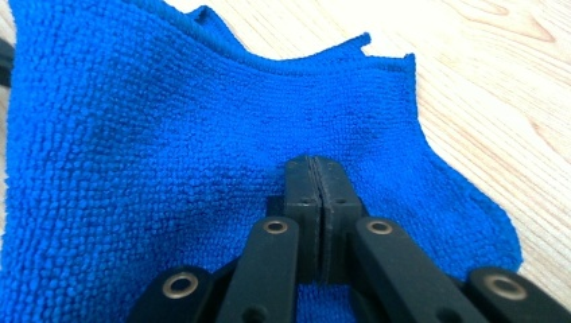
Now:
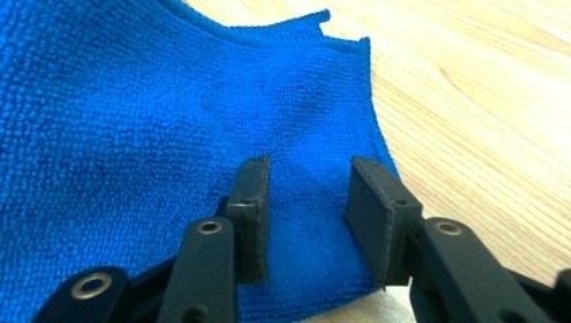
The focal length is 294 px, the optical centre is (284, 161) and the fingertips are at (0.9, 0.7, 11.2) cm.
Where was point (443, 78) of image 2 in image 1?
[536, 135]
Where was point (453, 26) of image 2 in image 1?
[547, 72]
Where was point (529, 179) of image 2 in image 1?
out of view
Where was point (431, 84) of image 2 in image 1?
[521, 140]
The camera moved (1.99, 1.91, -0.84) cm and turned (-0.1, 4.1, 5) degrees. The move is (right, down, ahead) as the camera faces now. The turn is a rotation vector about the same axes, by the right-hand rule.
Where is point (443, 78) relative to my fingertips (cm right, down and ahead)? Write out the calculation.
Same point in image 1: (536, 135)
Lens distortion: small
Without the rotation = (536, 135) rotated by (0.1, -4.1, -5) degrees = (499, 116)
Shift in x = 499 - 443 = 56 px
Pixels from centre = 499 - 284 = 215 px
Depth = (focal length * move right - pixels from centre * move ahead) / shift = (294 * 1.99 - 215 * (-0.84)) / 56 = (585.06 - (-180.6)) / 56 = 765.66 / 56 = 13.7 cm
Right of the camera = (x - centre x) * depth / focal length = (443 - 284) * 13.7 / 294 = 7.4 cm
Down from the camera = (y - centre y) * depth / focal length = (78 - 161) * 13.7 / 294 = -3.9 cm
From the fingertips = (right, down, depth) - fingertips = (7.4, -3.9, 13.7) - (0.9, 0.7, 11.2) = (6.5, -4.6, 2.5) cm
If I closed now, would that point be between the fingertips? no
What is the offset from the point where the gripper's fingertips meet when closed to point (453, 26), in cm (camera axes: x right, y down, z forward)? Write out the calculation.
Same point in image 1: (547, 72)
Lens distortion: small
Without the rotation = (547, 72) rotated by (0.1, -4.1, -5) degrees = (503, 56)
Shift in x = 503 - 453 = 50 px
Pixels from centre = 503 - 284 = 219 px
Depth = (focal length * move right - pixels from centre * move ahead) / shift = (294 * 1.99 - 219 * (-0.84)) / 50 = (585.06 - (-183.96)) / 50 = 769.02 / 50 = 15.4 cm
Right of the camera = (x - centre x) * depth / focal length = (453 - 284) * 15.4 / 294 = 8.9 cm
Down from the camera = (y - centre y) * depth / focal length = (26 - 161) * 15.4 / 294 = -7.1 cm
From the fingertips = (right, down, depth) - fingertips = (8.9, -7.1, 15.4) - (0.9, 0.7, 11.2) = (8.0, -7.8, 4.2) cm
If I closed now, would that point be between the fingertips? no
